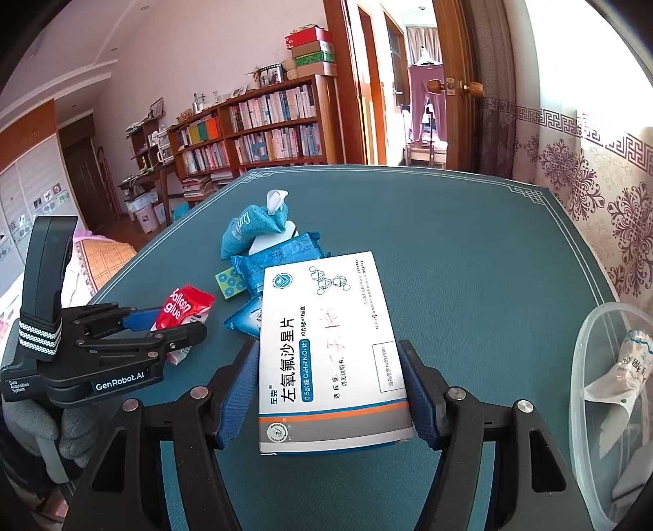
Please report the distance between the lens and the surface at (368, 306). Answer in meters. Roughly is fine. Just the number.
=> 0.12
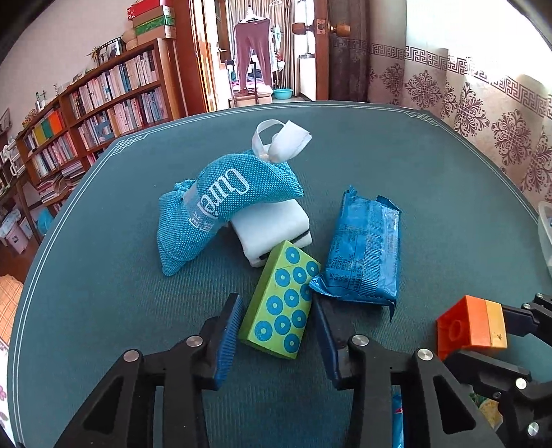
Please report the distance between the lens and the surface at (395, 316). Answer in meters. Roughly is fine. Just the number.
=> 0.11
